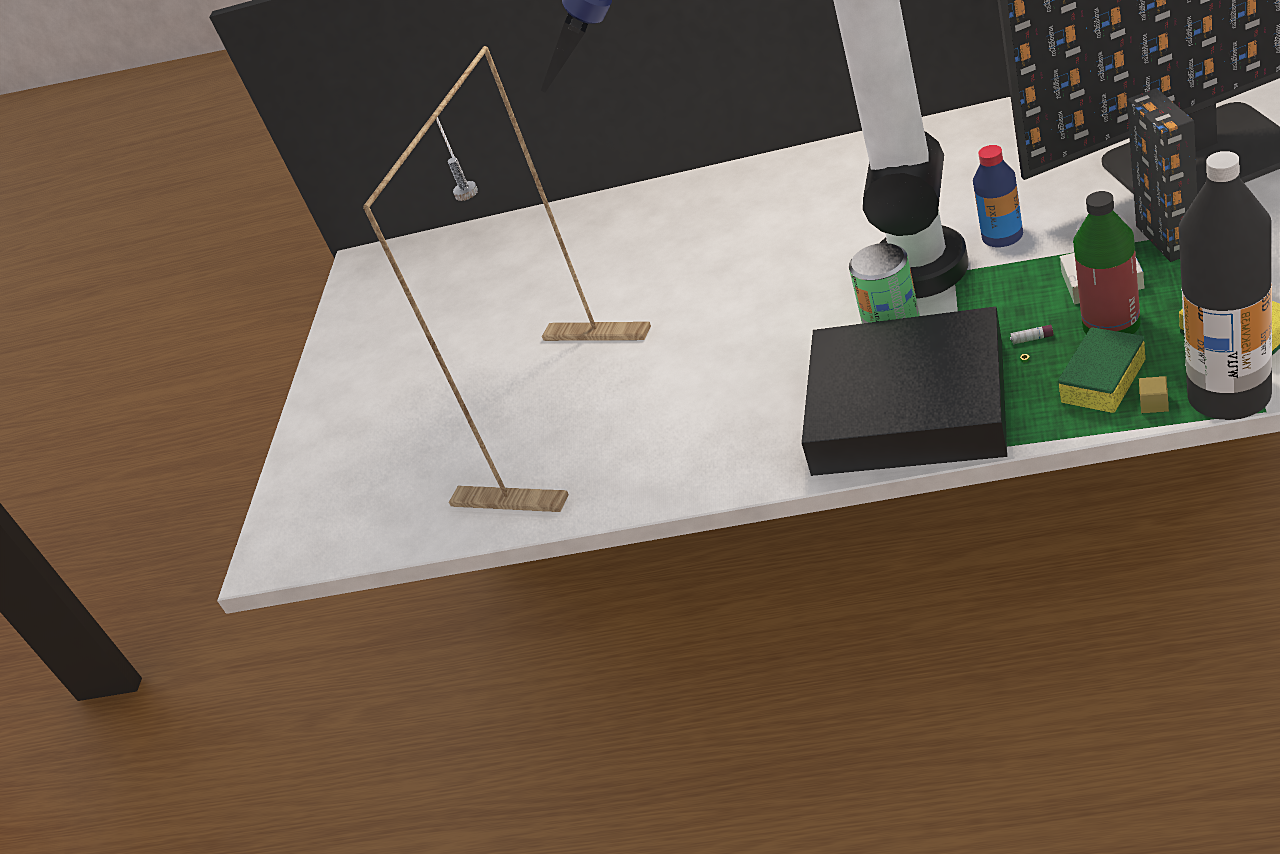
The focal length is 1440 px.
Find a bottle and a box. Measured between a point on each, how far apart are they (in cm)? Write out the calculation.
Bottle: pixel (1106, 268), depth: about 165.9 cm
Box: pixel (1161, 168), depth: about 172.5 cm
Offset in the image plane: about 15.5 cm
Depth offset = 172.5 - 165.9 = 6.6 cm
Total distance = sqrt(offset in the image plane^2 + depth offset^2) = sqrt(15.5^2 + 6.6^2) = 16.8 cm
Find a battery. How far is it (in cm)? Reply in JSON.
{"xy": [1031, 334], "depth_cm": 176.1}
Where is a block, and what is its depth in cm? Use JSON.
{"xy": [1153, 394], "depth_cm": 160.5}
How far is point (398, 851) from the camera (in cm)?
240.1
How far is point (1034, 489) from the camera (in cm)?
259.2
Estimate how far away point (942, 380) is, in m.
1.680
